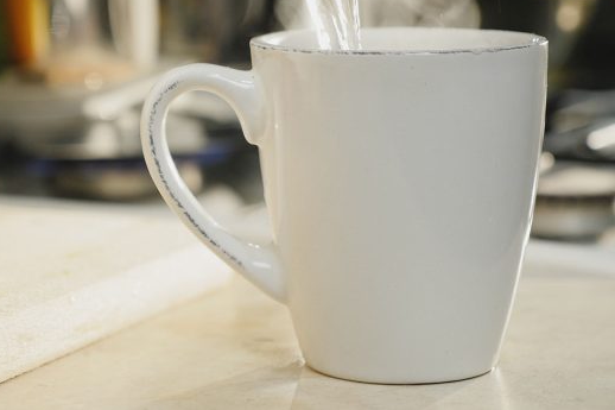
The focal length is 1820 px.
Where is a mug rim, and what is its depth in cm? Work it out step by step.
Location: (500, 38)
Endpoints: (251, 43), (547, 41)
Size in pixels = sqrt((547 - 251)^2 + (43 - 41)^2) = 296 px
Actual size: about 9.2 cm
Depth = focal length * actual size / size in pixels = 1820 * 9.2 / 296 = 56.6 cm
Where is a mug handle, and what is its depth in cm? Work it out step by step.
Location: (171, 178)
Endpoints: (181, 67), (273, 297)
Size in pixels = sqrt((273 - 181)^2 + (297 - 67)^2) = 248 px
Actual size: about 7.6 cm
Depth = focal length * actual size / size in pixels = 1820 * 7.6 / 248 = 55.8 cm
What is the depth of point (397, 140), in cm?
52.3
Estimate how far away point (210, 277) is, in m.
0.652
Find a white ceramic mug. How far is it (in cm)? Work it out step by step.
Location: (380, 193)
Endpoints: (284, 32), (487, 371)
Size in pixels = sqrt((487 - 284)^2 + (371 - 32)^2) = 395 px
Actual size: about 11.6 cm
Depth = focal length * actual size / size in pixels = 1820 * 11.6 / 395 = 53.4 cm
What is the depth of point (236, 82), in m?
0.555
